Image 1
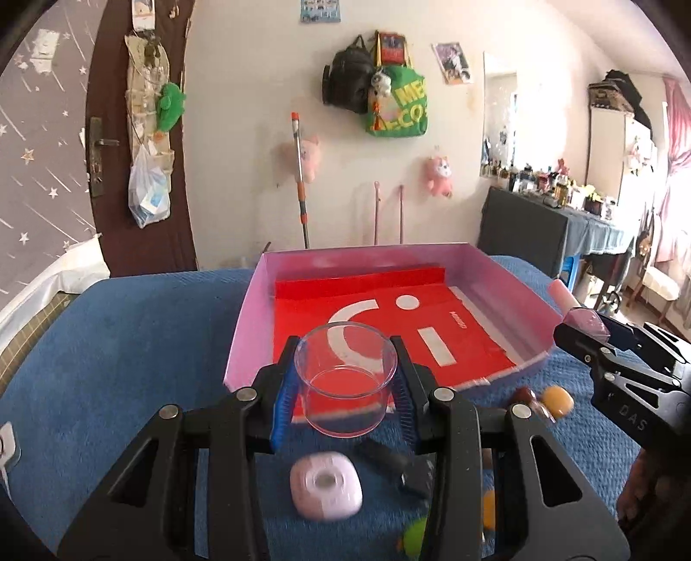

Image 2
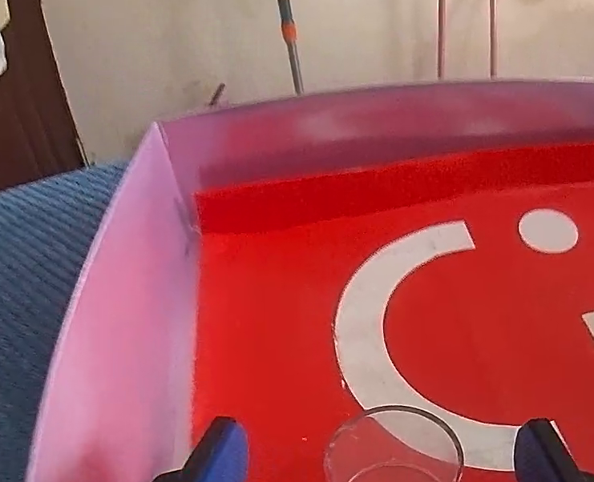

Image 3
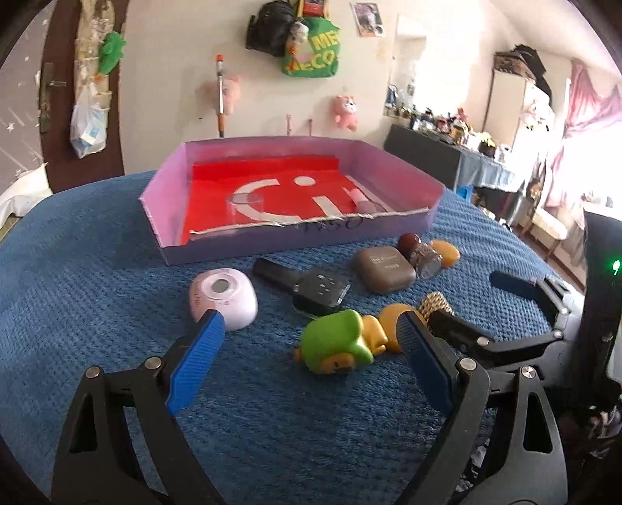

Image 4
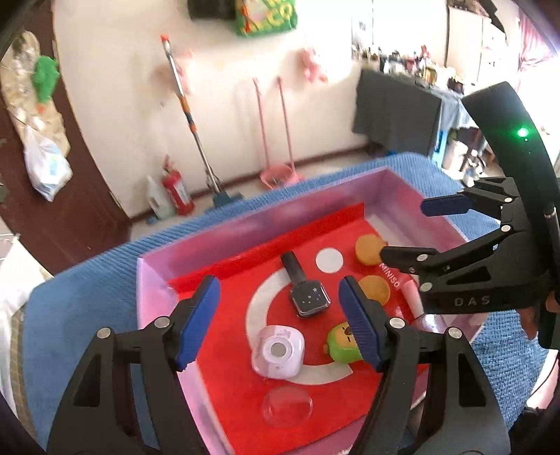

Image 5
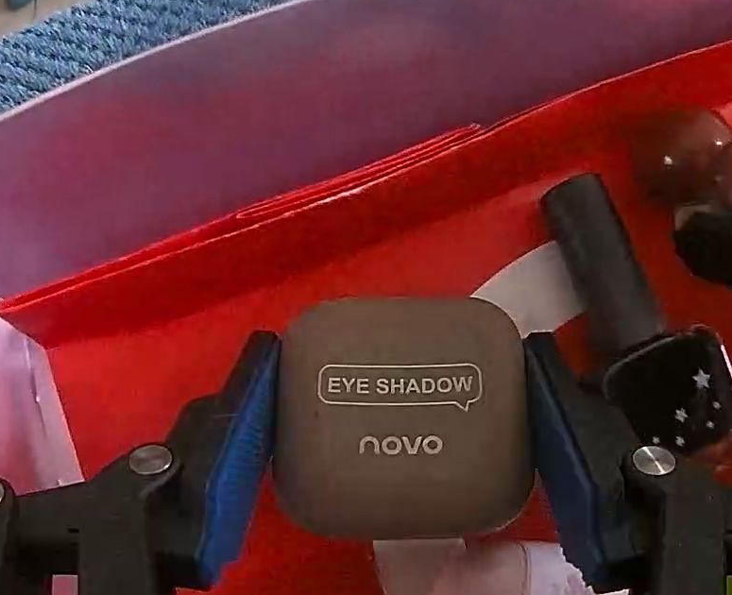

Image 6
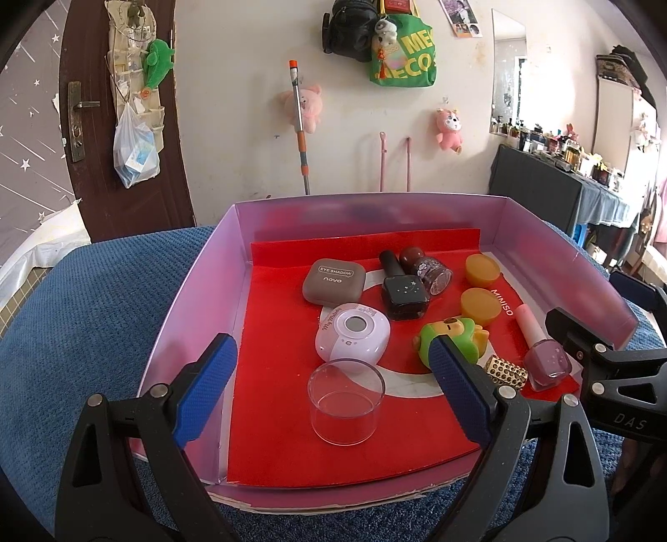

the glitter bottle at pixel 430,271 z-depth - 8 inches
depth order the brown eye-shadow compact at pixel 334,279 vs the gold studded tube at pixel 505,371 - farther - the brown eye-shadow compact
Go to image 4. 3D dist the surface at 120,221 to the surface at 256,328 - 55 inches
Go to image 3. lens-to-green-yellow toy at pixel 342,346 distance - 4 inches
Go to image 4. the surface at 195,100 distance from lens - 38 inches
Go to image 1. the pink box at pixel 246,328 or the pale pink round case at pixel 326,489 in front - the pale pink round case
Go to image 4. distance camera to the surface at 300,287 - 8 inches
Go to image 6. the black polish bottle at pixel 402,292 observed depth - 8 inches
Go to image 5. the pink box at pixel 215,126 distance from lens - 4 inches
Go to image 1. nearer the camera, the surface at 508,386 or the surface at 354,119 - the surface at 508,386
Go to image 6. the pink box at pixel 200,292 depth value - 6 inches
